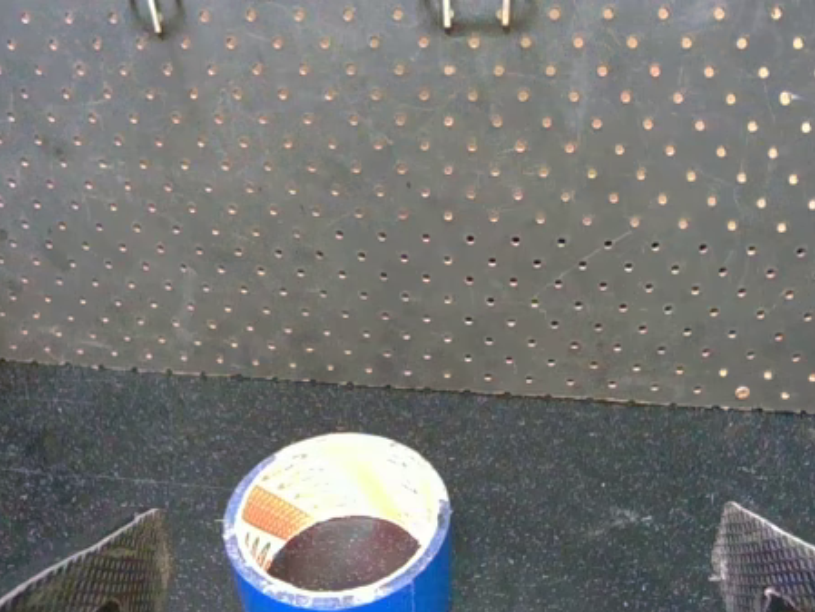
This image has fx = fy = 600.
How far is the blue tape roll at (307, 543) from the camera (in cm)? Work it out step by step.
True size ≈ 8.5 cm
Edge pixels: (225, 543), (449, 543)
Size in the image = 449 - 225 = 224 px
Depth = focal length × true size / size in the image = 600 × 8.5 / 224 = 22.8 cm
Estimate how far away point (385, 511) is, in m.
0.292
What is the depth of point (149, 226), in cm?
36.1
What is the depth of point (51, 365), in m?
0.420
